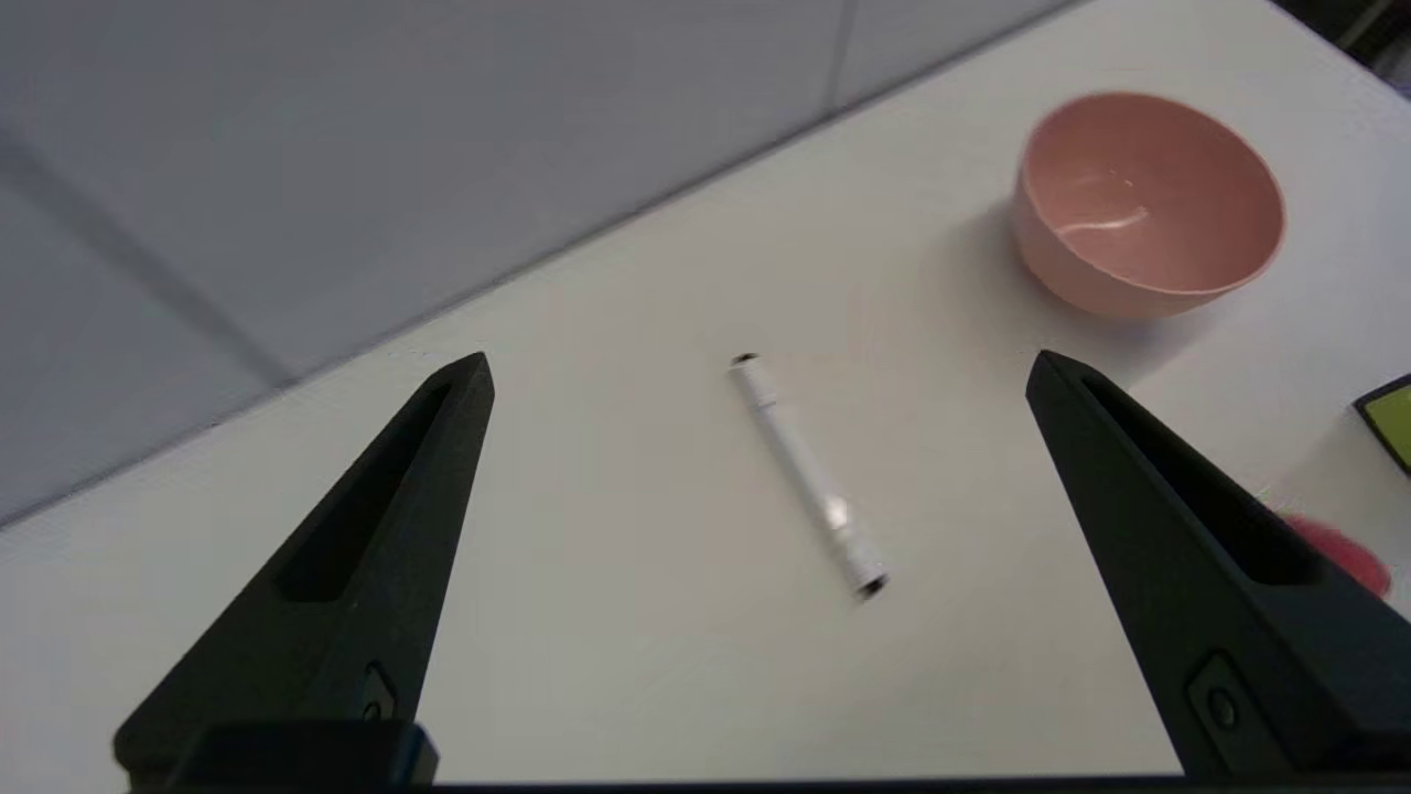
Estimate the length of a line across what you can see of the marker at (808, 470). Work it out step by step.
True size ≈ 15.8 cm
Endpoints: (740, 356), (879, 590)
Size in pixels = √((879 − 740)² + (590 − 356)²) = 272 px
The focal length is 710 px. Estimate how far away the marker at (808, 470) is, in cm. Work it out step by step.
Depth = focal length × true size / size in pixels = 710 × 15.8 / 272 = 41.2 cm
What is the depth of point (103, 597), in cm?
38.4
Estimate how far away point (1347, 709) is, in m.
0.061
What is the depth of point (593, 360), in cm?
44.6
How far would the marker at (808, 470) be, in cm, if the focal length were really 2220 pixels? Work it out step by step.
Depth = focal length × true size / size in pixels = 2220 × 15.8 / 272 = 129.0 cm
